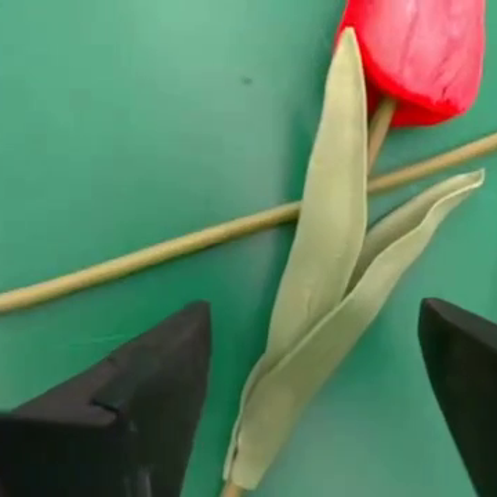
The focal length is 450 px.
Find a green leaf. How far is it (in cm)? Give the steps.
Pixel: (287, 385)
Endpoints: (230, 468), (443, 182)
Size in the image = sqrt((443 - 230)^2 + (468 - 182)^2) = 357 px
Real size ≈ 9.5 cm
Distance from the camera = focal length * real size / size in the image = 450 * 9.5 / 357 = 12.0 cm
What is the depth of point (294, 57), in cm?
12.2
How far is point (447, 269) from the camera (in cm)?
12.8
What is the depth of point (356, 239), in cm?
10.6
